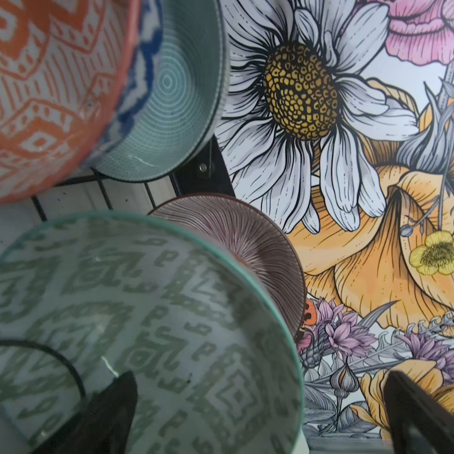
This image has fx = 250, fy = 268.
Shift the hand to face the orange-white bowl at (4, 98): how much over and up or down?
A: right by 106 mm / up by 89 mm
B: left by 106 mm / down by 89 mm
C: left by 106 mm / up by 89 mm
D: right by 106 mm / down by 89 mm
C
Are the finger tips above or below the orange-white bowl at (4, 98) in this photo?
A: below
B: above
A
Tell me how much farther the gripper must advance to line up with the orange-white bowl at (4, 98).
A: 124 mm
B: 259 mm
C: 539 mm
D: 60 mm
D
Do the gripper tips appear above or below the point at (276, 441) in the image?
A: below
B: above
B
